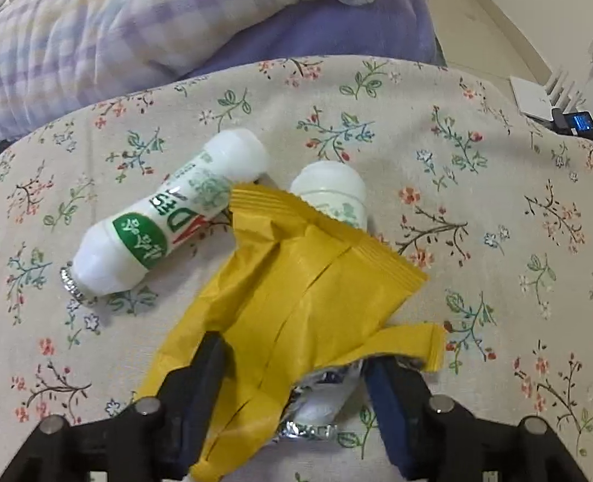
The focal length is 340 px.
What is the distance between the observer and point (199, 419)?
75 mm

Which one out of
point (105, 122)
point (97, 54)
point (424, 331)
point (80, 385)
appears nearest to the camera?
point (424, 331)

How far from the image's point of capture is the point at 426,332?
95mm

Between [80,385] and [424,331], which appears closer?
[424,331]

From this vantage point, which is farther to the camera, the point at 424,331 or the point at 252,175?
the point at 252,175

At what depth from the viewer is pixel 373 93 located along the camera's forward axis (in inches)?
7.85

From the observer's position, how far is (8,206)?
18.9 centimetres

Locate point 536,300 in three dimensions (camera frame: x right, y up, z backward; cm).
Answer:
(13.0, -3.0, -14.6)

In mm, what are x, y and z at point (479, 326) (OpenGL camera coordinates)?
(88, -40, -140)

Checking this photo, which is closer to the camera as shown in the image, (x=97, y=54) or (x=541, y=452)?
(x=541, y=452)

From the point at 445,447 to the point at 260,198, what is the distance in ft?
0.304

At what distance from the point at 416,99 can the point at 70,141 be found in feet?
0.812

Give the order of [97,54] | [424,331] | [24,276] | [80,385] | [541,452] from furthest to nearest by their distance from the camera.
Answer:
[97,54] → [24,276] → [80,385] → [424,331] → [541,452]

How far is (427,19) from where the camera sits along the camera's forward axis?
245 mm

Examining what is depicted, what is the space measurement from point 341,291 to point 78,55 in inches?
13.50

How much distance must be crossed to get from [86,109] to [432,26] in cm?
30.7

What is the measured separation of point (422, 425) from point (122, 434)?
7.1 cm

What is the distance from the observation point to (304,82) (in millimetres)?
199

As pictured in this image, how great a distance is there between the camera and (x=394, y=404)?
3.05 inches

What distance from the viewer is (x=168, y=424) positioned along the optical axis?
68 millimetres

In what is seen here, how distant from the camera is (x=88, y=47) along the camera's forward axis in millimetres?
241

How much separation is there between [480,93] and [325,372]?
0.223m

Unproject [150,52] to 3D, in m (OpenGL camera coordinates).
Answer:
(-0.122, 0.160, -0.232)
